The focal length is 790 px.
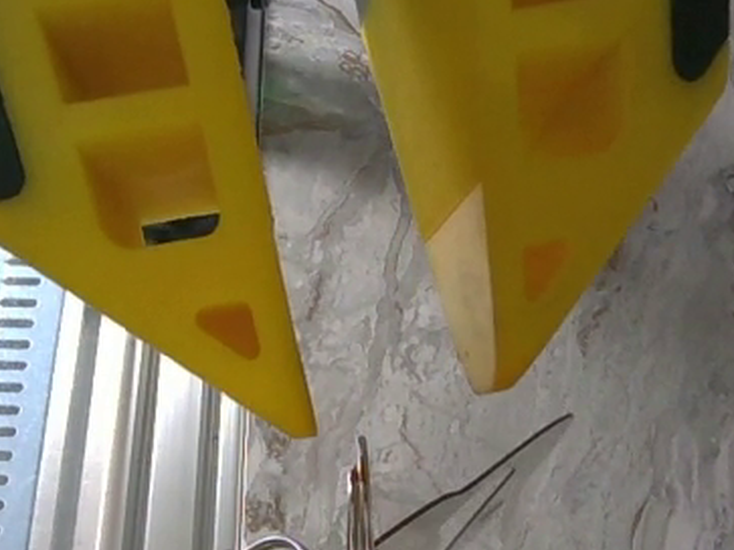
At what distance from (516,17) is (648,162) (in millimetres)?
19

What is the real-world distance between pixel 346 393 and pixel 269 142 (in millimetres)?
151

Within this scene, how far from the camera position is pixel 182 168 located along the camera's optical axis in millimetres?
76

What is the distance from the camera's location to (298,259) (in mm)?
406

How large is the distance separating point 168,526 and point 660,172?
307 mm

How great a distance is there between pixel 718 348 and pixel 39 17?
40.1 centimetres

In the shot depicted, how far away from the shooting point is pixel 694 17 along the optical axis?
0.249 ft

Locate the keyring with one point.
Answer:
[360,526]

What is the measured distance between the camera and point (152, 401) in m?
0.36

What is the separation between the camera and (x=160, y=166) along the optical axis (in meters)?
0.07

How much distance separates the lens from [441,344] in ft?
1.28

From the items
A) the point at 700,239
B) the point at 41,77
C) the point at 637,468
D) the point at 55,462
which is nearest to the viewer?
the point at 41,77

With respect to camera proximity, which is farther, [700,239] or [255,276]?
[700,239]

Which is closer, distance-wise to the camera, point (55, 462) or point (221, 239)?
point (221, 239)

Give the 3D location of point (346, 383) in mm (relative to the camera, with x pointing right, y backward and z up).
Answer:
(-10, -376, -52)

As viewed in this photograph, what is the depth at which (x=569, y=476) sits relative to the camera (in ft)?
1.20

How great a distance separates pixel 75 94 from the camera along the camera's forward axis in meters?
0.07

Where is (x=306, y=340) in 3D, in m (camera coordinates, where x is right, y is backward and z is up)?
(-0.030, -0.385, -0.033)
